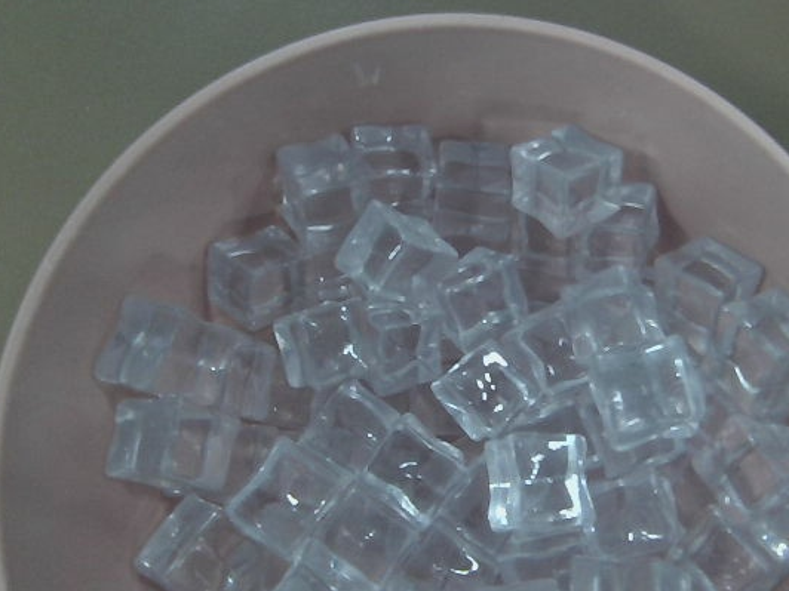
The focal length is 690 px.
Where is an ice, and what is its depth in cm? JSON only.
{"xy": [567, 172], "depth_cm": 17.9}
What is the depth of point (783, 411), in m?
0.182
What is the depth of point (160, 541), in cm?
17.7
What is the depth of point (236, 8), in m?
0.263
